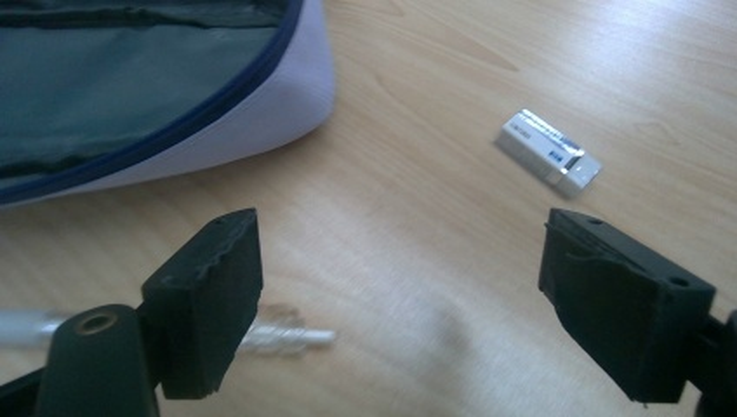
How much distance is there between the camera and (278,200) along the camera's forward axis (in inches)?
6.23

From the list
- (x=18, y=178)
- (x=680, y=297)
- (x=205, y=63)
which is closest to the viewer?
(x=680, y=297)

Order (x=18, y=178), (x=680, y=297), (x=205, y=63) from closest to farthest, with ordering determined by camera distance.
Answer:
(x=680, y=297) < (x=18, y=178) < (x=205, y=63)

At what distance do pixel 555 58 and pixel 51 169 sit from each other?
0.244 meters

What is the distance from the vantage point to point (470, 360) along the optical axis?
5.27 inches

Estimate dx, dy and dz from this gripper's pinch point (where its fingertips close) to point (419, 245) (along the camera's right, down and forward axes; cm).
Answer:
(1.2, 0.9, 4.0)

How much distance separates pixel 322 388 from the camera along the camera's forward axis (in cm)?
12.8

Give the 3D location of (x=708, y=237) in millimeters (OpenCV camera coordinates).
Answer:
(146, 13, 161)

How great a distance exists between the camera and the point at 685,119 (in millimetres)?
191

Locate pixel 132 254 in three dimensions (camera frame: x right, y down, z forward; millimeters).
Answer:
(-90, 18, 145)

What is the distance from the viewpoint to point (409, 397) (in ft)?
0.419

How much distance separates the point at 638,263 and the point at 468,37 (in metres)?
0.177

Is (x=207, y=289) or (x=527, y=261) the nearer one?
(x=207, y=289)

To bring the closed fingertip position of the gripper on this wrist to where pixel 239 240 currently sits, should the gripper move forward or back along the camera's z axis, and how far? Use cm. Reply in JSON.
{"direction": "back", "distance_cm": 3.1}

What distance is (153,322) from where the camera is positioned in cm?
6.4

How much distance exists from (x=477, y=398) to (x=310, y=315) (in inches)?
2.54

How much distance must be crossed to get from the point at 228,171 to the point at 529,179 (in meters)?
0.133

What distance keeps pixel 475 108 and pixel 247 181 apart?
114 mm

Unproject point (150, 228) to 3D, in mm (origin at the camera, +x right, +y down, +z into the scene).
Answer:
(-87, 8, 150)

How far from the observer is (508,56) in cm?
20.5

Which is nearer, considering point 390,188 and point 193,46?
point 390,188

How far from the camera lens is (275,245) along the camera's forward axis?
149 millimetres

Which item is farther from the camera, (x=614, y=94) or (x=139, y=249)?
(x=614, y=94)

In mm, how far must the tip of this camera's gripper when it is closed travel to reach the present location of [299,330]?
50

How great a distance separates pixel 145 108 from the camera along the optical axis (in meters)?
0.164

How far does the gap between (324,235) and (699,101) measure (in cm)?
20.8

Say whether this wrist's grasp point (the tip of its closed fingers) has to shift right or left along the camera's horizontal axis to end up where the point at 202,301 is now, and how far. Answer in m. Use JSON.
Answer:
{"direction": "left", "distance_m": 0.038}
